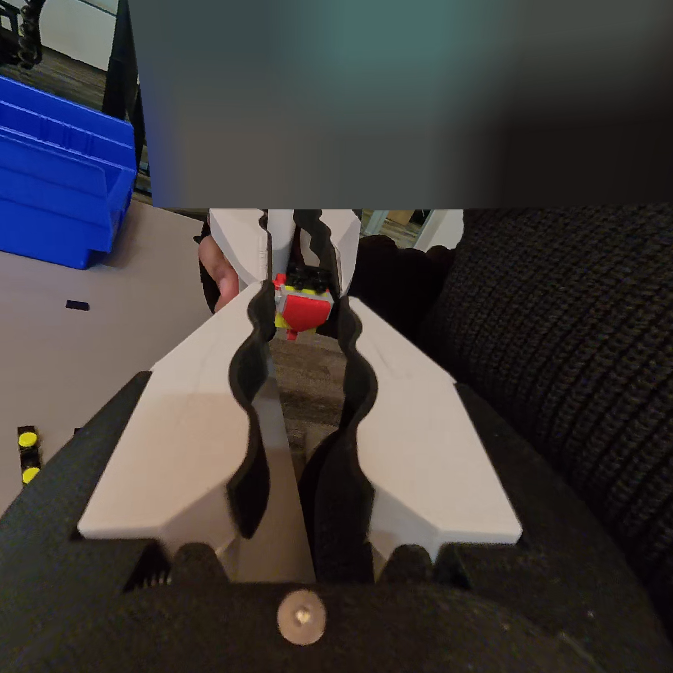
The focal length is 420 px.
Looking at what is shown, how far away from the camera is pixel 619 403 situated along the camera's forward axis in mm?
126

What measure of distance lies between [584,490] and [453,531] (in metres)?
0.09

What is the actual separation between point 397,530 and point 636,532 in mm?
84

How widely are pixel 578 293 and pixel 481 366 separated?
50mm

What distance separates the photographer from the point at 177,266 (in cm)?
45.7

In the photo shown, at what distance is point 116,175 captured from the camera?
49.4cm

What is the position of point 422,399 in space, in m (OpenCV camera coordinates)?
(0.018, 0.013, 0.090)

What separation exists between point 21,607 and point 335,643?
1.62 inches

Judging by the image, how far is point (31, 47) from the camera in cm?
269.7

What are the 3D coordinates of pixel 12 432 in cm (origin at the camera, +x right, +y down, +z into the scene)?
(-17.9, 5.3, 21.8)

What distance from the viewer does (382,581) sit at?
5.8cm

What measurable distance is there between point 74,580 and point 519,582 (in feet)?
0.20

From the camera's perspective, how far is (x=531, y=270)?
0.18 m

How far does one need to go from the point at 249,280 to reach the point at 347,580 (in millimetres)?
165

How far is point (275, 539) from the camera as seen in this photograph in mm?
236

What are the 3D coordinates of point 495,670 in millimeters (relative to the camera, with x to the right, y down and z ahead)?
(17, 37, 47)

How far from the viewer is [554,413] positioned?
5.72 inches

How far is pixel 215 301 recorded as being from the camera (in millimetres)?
289
